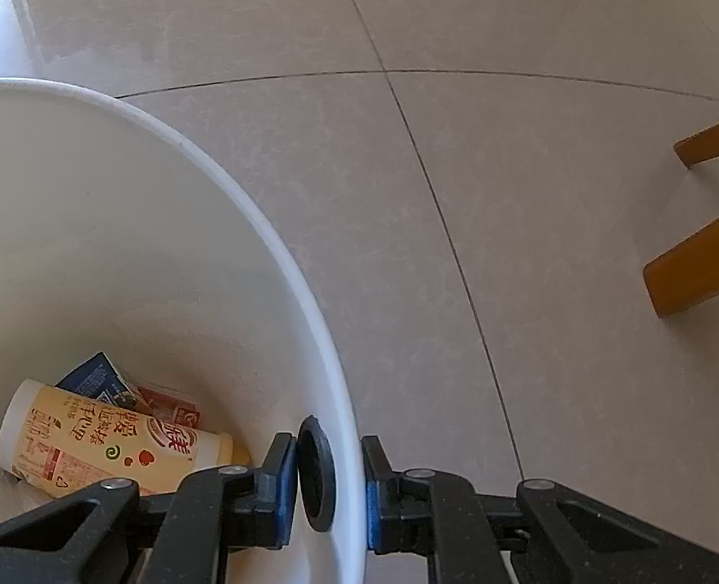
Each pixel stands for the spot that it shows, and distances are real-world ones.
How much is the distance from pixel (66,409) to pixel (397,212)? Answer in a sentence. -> The straight-line distance between pixel (66,409) and pixel (397,212) is 301 mm.
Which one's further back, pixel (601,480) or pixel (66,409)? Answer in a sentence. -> Given pixel (601,480) and pixel (66,409), the farther one from the lens is pixel (601,480).
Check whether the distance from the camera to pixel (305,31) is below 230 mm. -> No.
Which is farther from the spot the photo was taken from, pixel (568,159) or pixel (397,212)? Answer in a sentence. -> Between pixel (568,159) and pixel (397,212), the greater distance from the camera belongs to pixel (568,159).
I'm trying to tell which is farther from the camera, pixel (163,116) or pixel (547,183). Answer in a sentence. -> Between pixel (163,116) and pixel (547,183), the more distant from the lens is pixel (547,183).
